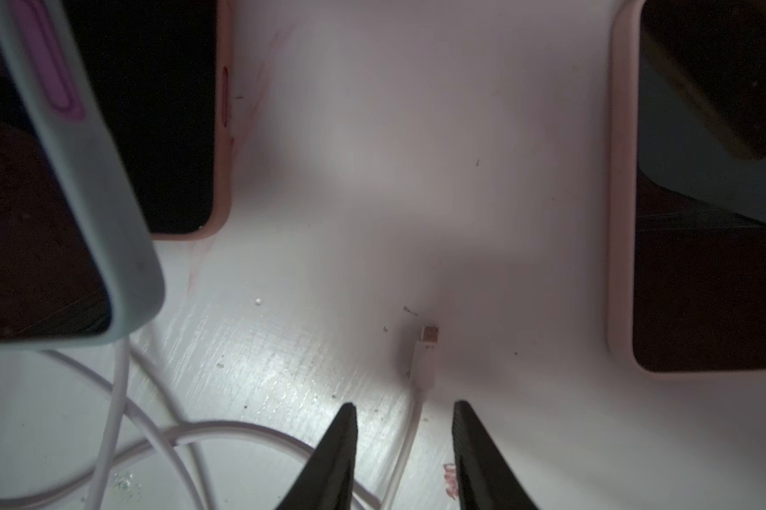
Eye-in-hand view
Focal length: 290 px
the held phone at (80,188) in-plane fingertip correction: Left by 6.2 cm, then up by 7.4 cm
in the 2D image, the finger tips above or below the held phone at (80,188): Below
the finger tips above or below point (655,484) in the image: Above
